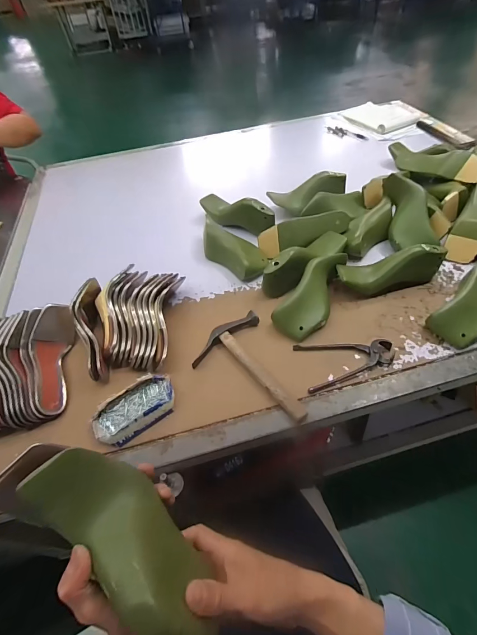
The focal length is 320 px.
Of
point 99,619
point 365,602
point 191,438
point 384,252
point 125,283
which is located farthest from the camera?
point 384,252

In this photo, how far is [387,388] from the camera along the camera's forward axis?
20.58 inches

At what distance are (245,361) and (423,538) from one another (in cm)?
85.1

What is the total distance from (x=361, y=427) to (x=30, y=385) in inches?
29.94

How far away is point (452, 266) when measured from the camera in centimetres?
69.3

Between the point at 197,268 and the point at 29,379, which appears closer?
the point at 29,379

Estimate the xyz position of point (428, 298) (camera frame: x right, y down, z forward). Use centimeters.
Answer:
(38.6, -3.8, 64.1)

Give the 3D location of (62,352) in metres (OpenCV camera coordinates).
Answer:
(-0.332, 0.066, 0.596)

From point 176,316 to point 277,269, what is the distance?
22.8cm

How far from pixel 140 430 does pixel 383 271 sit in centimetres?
52.5

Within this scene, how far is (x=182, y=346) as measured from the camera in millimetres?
604

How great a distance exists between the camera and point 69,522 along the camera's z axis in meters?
0.28

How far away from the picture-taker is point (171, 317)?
654 millimetres

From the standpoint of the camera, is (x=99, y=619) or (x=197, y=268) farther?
(x=197, y=268)

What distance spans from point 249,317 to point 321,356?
152 mm

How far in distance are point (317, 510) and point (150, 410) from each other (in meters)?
0.40

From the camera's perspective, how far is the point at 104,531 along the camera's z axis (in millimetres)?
275

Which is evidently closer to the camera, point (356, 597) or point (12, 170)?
point (356, 597)

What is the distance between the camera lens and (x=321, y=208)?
0.79 m

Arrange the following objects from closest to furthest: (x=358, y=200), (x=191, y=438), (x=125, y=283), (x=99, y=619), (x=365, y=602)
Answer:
(x=99, y=619) < (x=365, y=602) < (x=191, y=438) < (x=125, y=283) < (x=358, y=200)

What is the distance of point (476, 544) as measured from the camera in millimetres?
1009

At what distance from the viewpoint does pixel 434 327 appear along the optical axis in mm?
565

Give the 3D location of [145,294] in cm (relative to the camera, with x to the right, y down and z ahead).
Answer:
(-18.2, -4.5, 62.2)
